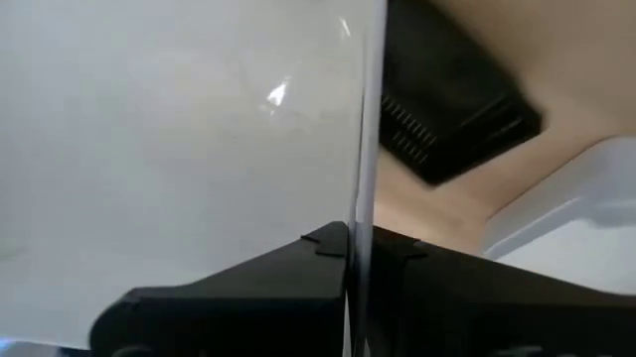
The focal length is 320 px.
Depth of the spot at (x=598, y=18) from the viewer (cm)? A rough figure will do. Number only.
21
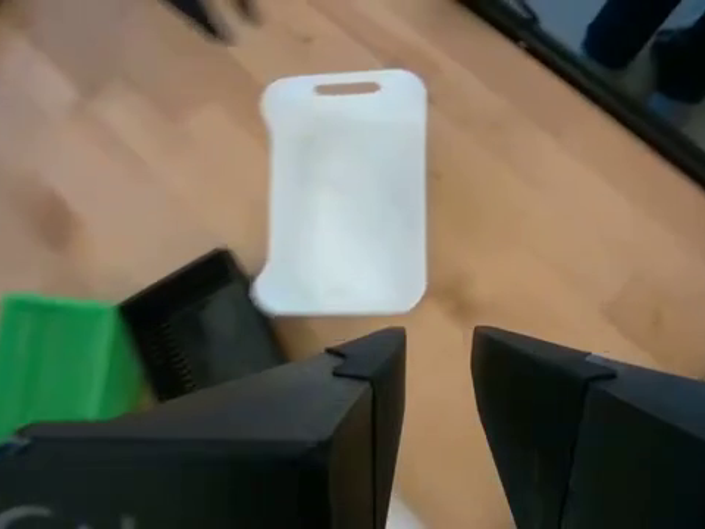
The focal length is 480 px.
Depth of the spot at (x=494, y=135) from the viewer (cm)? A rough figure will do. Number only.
44
